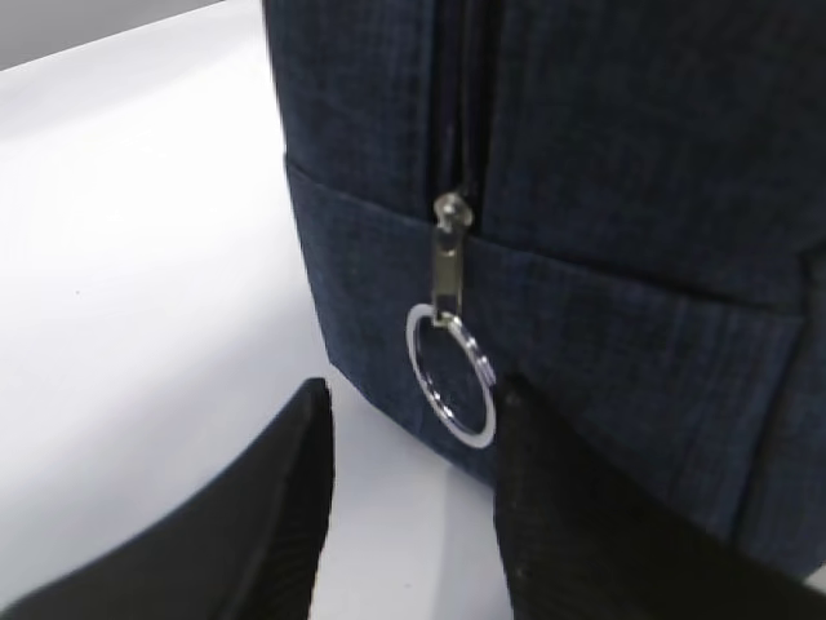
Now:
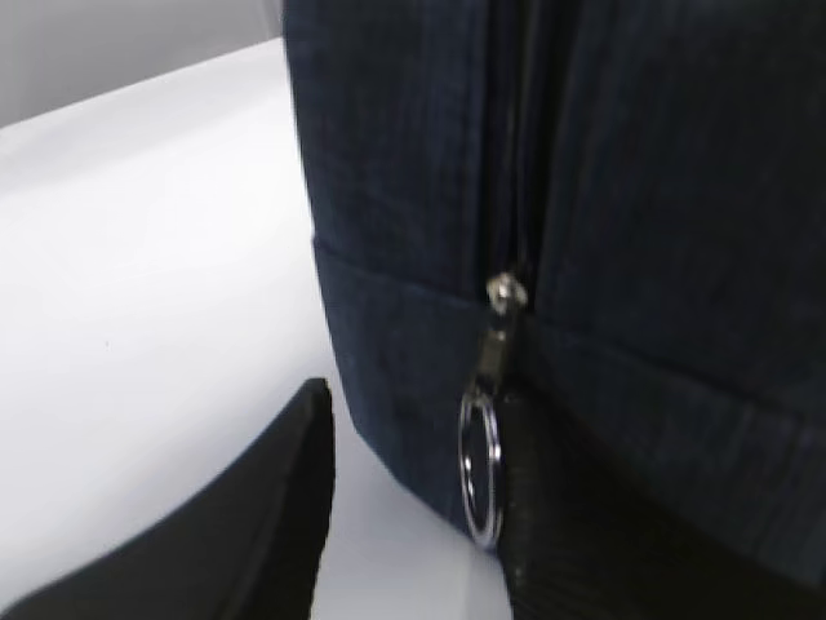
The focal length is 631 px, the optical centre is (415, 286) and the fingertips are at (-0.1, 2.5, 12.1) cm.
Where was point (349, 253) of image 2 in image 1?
[313, 169]
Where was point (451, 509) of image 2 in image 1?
[421, 427]
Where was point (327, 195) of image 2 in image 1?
[294, 107]
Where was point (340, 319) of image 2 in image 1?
[308, 234]
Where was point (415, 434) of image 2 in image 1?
[381, 357]
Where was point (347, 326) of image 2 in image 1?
[315, 241]
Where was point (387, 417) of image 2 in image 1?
[356, 341]
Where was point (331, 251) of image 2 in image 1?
[298, 166]
